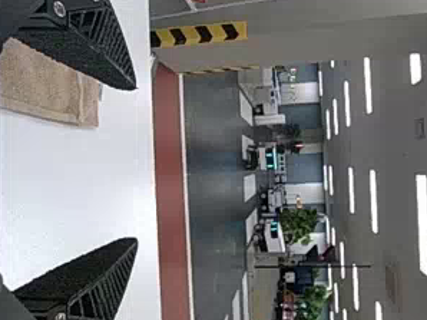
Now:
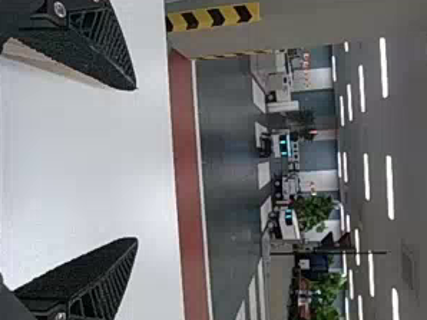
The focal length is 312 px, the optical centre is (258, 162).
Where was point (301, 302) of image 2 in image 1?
[286, 316]
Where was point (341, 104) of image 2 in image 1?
[327, 117]
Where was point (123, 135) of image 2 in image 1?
[106, 159]
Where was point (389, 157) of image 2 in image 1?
[372, 171]
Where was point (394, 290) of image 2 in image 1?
[378, 304]
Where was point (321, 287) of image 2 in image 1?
[306, 301]
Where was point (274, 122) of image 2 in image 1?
[260, 135]
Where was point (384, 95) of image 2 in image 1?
[368, 111]
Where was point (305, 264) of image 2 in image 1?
[291, 277]
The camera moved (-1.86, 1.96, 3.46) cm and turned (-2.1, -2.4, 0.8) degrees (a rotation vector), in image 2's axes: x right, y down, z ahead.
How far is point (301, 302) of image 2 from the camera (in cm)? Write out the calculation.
Match in image 1: (286, 316)
Lens distortion: small
With the camera's turn undone = (286, 316) rotated by (2.1, 2.4, -0.8) degrees = (301, 302)
Parallax in x = 301 - 301 = 0 px, too small to triangulate
Estimated depth ~ 1023.0 cm
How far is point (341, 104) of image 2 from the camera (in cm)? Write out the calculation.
Match in image 1: (327, 117)
Lens distortion: small
With the camera's turn undone = (327, 117) rotated by (2.1, 2.4, -0.8) degrees = (341, 104)
Parallax in x = 341 - 341 = 0 px, too small to triangulate
Estimated depth ~ 859.5 cm
